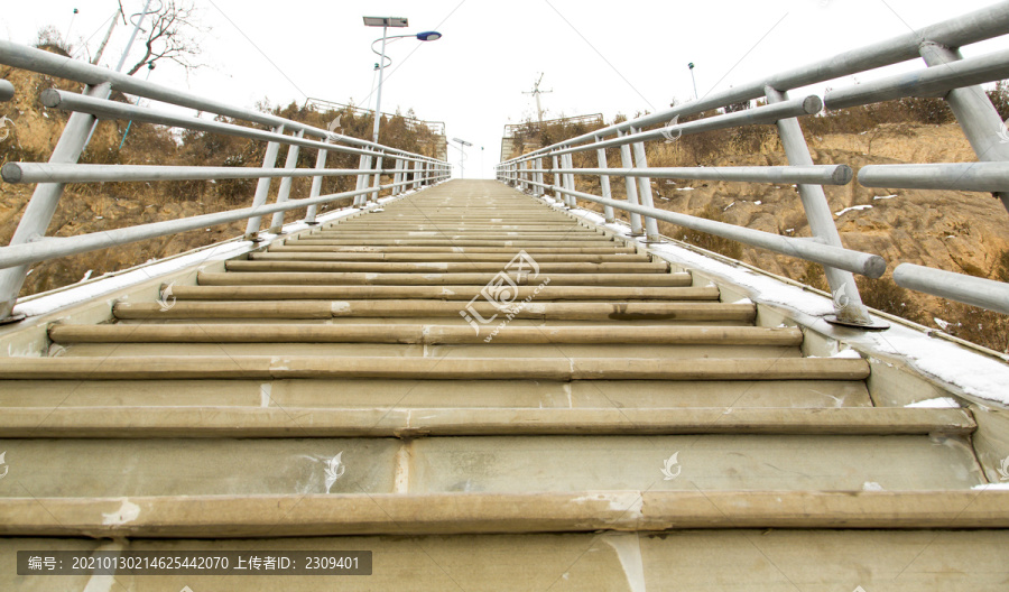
Q1. How long is the handrail post at (x=821, y=221) from one end to the other? Round it. Say it as you would aloud.
A1. Four feet

